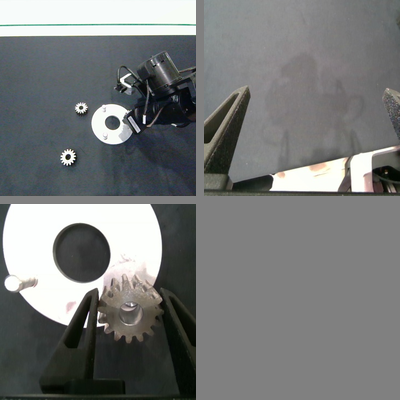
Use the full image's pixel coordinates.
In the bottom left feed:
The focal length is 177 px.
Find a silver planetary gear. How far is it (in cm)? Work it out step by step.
Location: (130, 313)
Endpoints: (99, 301), (159, 315)
Size in pixels = sqrt((159 - 99)^2 + (315 - 301)^2) = 62 px
True size ≈ 3.8 cm
Distance = focal length * true size / size in pixels = 177 * 3.8 / 62 = 10.8 cm
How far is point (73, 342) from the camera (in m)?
0.087
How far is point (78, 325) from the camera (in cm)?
9.1
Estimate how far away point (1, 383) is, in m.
0.208
